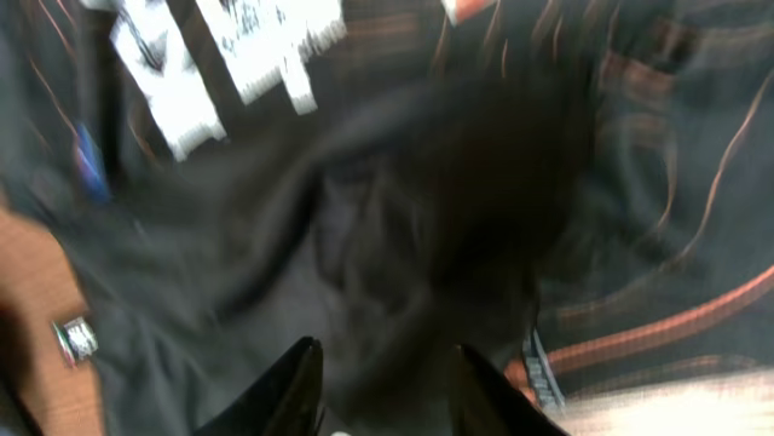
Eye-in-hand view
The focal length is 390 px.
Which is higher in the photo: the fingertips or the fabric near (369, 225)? the fabric near (369, 225)
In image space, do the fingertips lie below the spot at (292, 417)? no
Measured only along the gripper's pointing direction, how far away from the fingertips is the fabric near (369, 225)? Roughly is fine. about 2 inches
